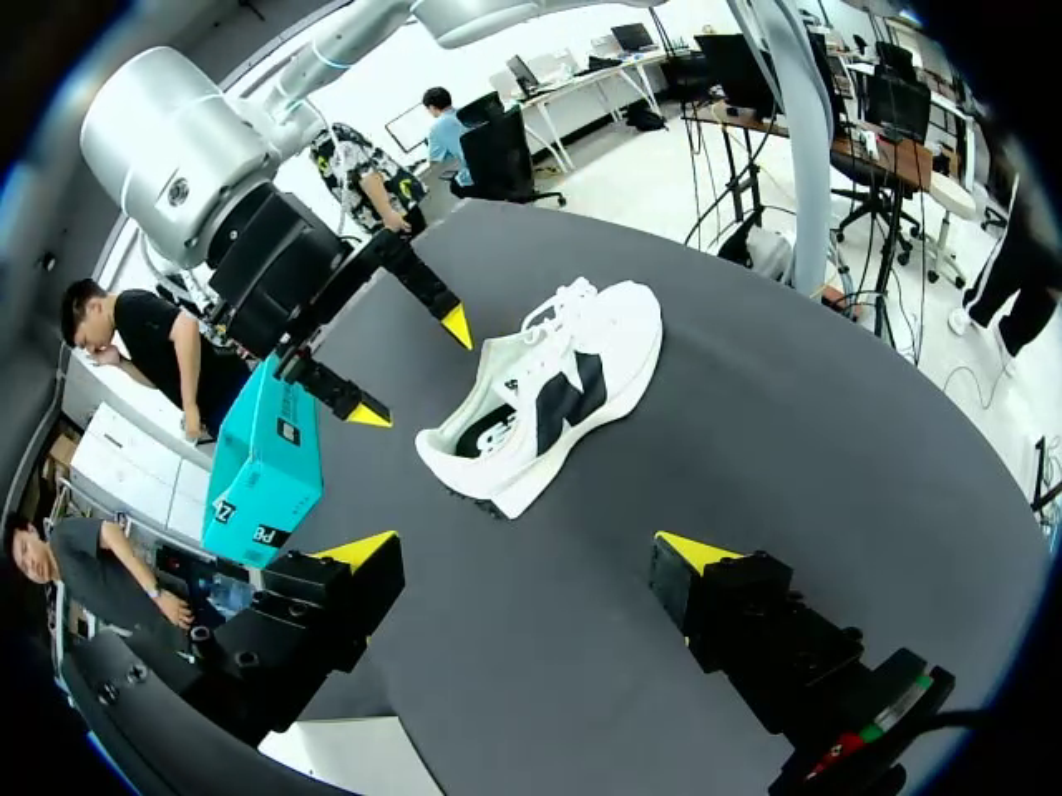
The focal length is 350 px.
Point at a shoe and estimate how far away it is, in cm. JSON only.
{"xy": [576, 368], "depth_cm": 31.2}
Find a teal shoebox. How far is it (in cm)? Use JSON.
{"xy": [267, 481], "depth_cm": 45.1}
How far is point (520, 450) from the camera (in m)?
0.30
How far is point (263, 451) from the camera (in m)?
0.45
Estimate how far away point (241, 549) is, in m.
0.47
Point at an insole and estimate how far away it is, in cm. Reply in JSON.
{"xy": [488, 431], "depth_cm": 34.6}
